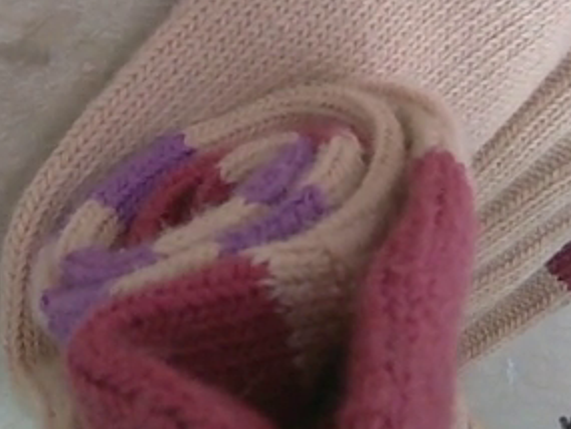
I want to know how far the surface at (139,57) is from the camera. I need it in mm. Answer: The camera is separated from the surface at (139,57) by 89 millimetres.
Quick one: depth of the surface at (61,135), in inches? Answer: The surface at (61,135) is at a depth of 3.5 inches.
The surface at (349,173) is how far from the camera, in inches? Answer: The camera sees the surface at (349,173) at a depth of 3.1 inches.
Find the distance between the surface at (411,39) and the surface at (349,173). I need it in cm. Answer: As the crow flies, the surface at (411,39) to the surface at (349,173) is 2.4 centimetres.
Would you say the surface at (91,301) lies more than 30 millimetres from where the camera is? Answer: Yes.
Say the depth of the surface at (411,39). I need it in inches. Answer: The camera is separated from the surface at (411,39) by 3.7 inches.
